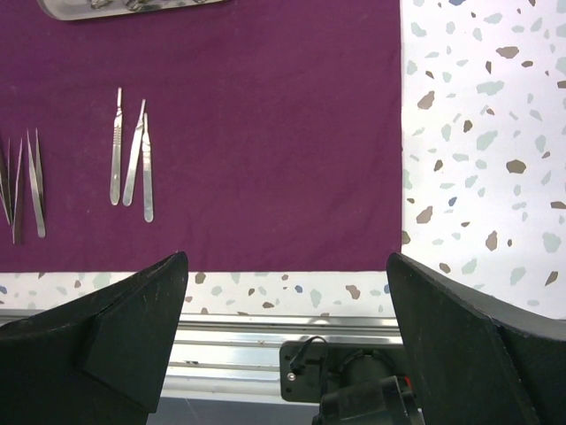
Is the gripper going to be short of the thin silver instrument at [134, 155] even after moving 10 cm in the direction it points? Yes
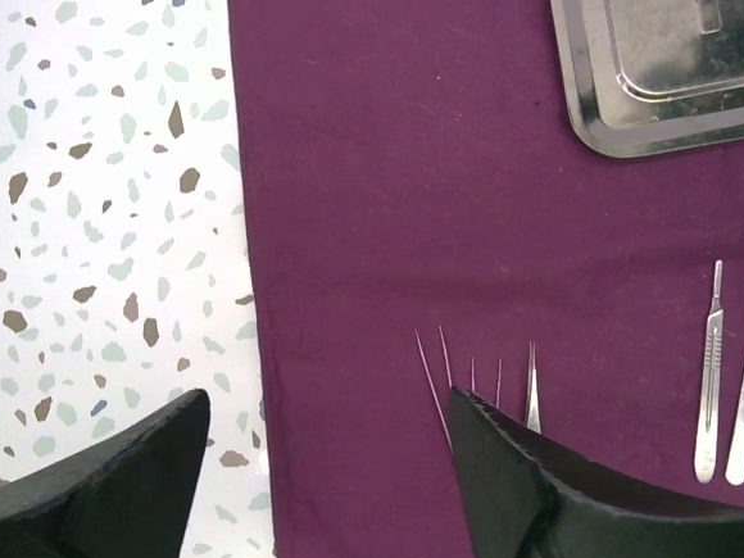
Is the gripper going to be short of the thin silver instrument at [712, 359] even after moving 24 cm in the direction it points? No
